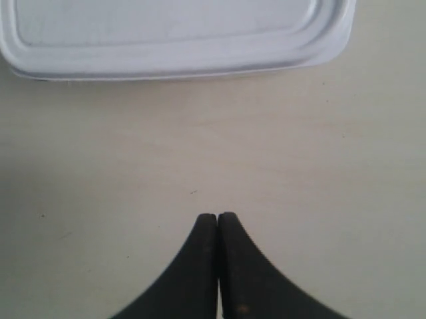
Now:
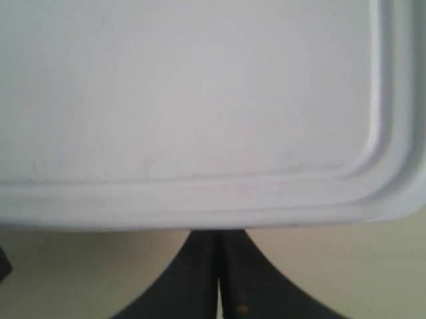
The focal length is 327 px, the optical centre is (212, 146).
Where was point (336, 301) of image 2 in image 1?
[303, 83]
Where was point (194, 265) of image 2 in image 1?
on the gripper
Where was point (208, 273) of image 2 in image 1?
on the gripper
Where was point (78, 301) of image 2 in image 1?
[106, 106]
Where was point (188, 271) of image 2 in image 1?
on the gripper
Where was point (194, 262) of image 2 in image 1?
on the gripper
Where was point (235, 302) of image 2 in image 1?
on the gripper
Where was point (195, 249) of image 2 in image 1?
on the gripper
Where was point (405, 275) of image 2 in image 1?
[357, 56]
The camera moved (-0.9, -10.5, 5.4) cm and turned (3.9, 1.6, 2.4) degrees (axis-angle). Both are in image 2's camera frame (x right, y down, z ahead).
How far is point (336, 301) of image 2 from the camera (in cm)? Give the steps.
Match in image 1: (303, 83)
Lens distortion: small
Without the rotation = (303, 83) rotated by (-3.9, -1.6, -2.4) degrees = (290, 103)
Disparity in y = 103 − 301 = -198 px
Pixels from centre = 103 − 146 = -43 px
Depth = (focal length × move down − pixels from centre × move ahead) ÷ disparity = (327 × (-10.5) − (-43) × 5.4) ÷ (-198) = (-3433.5 − (-232.2)) ÷ (-198) = -3201.3 ÷ (-198) = 16.2 cm
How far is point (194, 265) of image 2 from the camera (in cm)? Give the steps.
Match in image 1: it moves with the camera, so can't triangulate
Depth by eye ≈ 8.2 cm
